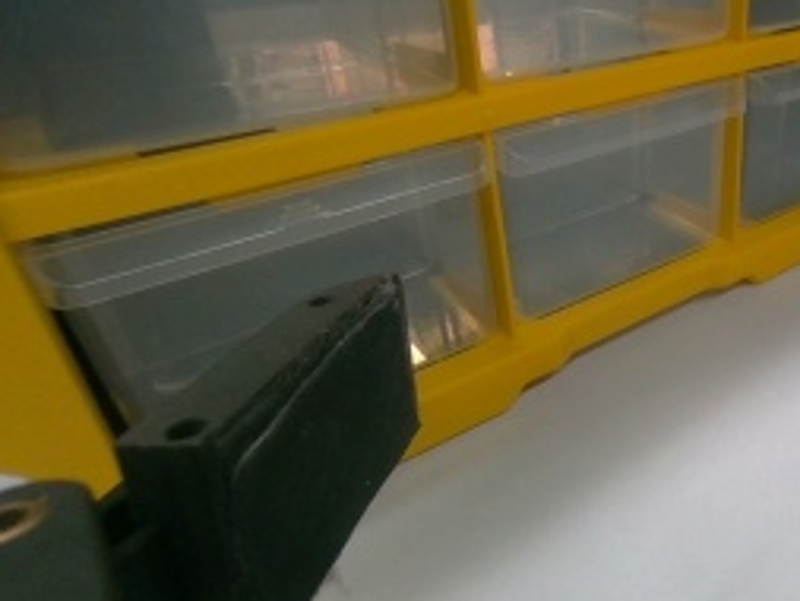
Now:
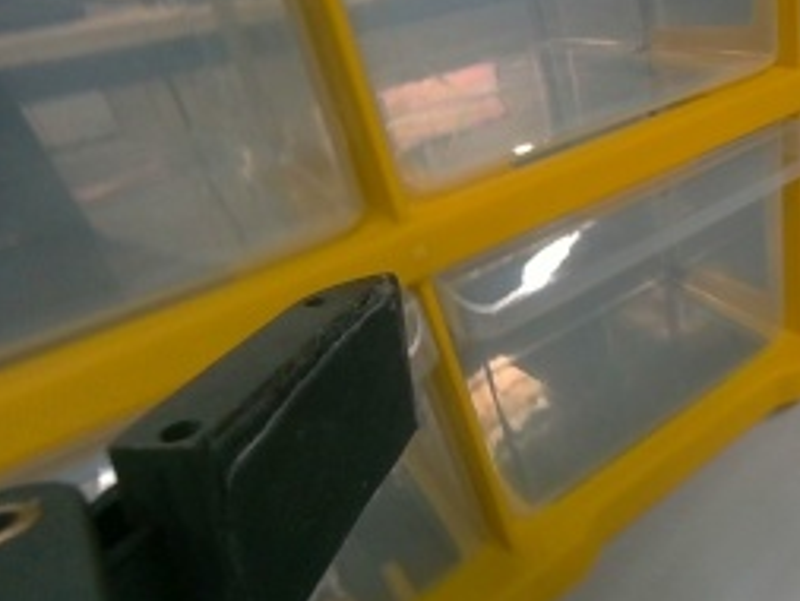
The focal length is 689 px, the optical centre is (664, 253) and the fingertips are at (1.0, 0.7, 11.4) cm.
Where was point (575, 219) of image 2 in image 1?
[585, 115]
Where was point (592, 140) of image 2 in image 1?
[601, 67]
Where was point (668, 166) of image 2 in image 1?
[647, 92]
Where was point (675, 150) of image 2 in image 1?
[652, 82]
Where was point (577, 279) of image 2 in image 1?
[581, 151]
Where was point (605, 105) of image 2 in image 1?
[608, 49]
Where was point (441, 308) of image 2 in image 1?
[494, 152]
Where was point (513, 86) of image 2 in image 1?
[540, 38]
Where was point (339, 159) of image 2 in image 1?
[448, 51]
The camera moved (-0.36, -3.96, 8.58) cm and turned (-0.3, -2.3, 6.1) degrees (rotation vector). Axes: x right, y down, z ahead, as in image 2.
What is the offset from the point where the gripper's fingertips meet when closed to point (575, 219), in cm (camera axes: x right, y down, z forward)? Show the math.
Same point in image 1: (585, 115)
Lens distortion: small
Corrected for the turn = (585, 115) rotated by (0.3, 2.3, -6.1) degrees = (598, 120)
Shift in y = 120 - 219 = -99 px
Pixels from centre = 120 - 253 = -133 px
Depth = (focal length · move down - pixels from centre · move ahead) / shift = (689 · (-3.96) - (-133) · 8.58) / (-99) = (-2728.44 - (-1141.14)) / (-99) = -1587.3 / (-99) = 16.0 cm
Right of the camera = (x - centre x) · depth / focal length = (575 - 664) · 16.0 / 689 = -2.1 cm
Down from the camera = (y - centre y) · depth / focal length = (219 - 253) · 16.0 / 689 = -0.8 cm
From the fingertips = (right, down, depth) - fingertips = (-2.1, -0.8, 16.0) - (1.0, 0.7, 11.4) = (-3.1, -1.5, 4.6) cm
Would closing now pinch that exact spot? no
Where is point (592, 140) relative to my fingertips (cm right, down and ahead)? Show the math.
Same point in image 1: (601, 67)
Lens distortion: small
Corrected for the turn = (601, 67) rotated by (0.3, 2.3, -6.1) degrees = (609, 70)
Shift in y = 70 - 140 = -70 px
Pixels from centre = 70 - 253 = -183 px
Depth = (focal length · move down - pixels from centre · move ahead) / shift = (689 · (-3.96) - (-183) · 8.58) / (-70) = (-2728.44 - (-1570.14)) / (-70) = -1158.3 / (-70) = 16.5 cm
Right of the camera = (x - centre x) · depth / focal length = (592 - 664) · 16.5 / 689 = -1.7 cm
Down from the camera = (y - centre y) · depth / focal length = (140 - 253) · 16.5 / 689 = -2.7 cm
From the fingertips = (right, down, depth) - fingertips = (-1.7, -2.7, 16.5) - (1.0, 0.7, 11.4) = (-2.7, -3.4, 5.1) cm
Would closing now pinch that exact spot? no
